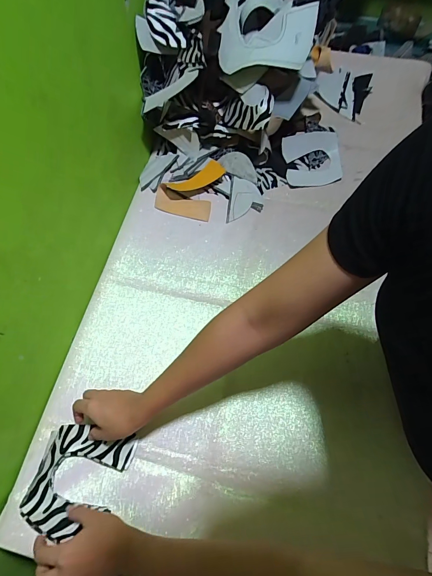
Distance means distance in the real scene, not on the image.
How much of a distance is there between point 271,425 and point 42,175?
1.641 feet

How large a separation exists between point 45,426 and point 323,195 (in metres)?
0.69

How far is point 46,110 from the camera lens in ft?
1.30

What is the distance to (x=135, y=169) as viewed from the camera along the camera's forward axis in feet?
2.25

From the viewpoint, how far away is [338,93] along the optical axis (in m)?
0.79

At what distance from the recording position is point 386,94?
79.5 centimetres

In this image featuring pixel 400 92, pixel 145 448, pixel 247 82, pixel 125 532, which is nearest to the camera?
pixel 125 532

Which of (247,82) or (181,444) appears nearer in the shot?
(181,444)

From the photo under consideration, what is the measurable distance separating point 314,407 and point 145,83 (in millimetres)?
684

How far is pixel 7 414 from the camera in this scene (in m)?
0.44

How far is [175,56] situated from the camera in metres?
0.61

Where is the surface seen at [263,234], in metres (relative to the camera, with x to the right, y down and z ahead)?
(0.096, -0.110, 0.651)

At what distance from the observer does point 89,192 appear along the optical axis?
1.748 ft

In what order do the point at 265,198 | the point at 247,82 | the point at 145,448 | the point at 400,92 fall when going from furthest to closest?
the point at 400,92 → the point at 265,198 → the point at 247,82 → the point at 145,448

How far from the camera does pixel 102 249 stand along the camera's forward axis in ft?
1.98

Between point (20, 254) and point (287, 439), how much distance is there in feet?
1.55

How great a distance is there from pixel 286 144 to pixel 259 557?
71.7cm

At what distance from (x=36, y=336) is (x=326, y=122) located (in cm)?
76.8

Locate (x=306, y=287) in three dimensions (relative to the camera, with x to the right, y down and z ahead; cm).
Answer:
(8.6, -0.1, 30.3)

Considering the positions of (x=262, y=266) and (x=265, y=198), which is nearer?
(x=262, y=266)

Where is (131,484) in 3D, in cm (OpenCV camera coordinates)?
(-12.7, 29.5, 47.8)

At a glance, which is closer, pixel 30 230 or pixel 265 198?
pixel 30 230

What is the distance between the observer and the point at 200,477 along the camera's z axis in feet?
1.59
